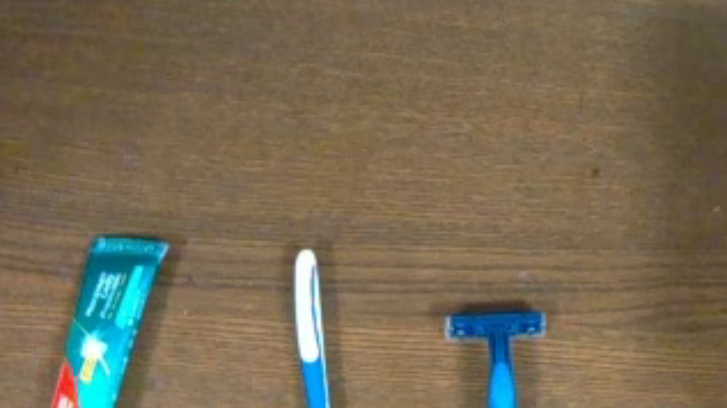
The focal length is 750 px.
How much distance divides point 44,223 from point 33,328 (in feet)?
0.153

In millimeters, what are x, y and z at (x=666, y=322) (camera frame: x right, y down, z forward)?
(136, 53, 315)

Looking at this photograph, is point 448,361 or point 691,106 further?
point 691,106

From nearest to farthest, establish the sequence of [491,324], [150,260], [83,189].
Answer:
[491,324], [150,260], [83,189]

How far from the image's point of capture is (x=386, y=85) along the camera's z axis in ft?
1.199

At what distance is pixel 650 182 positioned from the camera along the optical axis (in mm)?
337

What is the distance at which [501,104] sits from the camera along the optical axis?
0.357m

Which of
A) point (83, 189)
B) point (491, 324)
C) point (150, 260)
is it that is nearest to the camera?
point (491, 324)

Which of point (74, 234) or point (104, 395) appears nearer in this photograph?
point (104, 395)

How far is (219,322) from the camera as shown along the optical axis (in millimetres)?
335

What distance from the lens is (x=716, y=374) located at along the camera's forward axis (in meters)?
0.305

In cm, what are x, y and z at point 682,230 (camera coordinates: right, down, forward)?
(14.8, 1.2, 32.8)

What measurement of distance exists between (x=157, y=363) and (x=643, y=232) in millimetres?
221

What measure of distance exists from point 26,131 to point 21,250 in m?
0.056

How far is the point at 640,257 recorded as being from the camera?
0.326 metres

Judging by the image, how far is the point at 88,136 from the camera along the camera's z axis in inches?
14.53

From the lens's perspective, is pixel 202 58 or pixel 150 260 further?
pixel 202 58

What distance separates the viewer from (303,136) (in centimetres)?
36.0

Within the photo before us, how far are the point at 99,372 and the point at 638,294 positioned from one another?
8.96 inches

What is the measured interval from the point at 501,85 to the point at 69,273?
0.210m

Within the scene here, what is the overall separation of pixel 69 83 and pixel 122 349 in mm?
133

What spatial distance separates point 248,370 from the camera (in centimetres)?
32.7

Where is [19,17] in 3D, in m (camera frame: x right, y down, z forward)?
(-0.157, -0.086, 0.393)
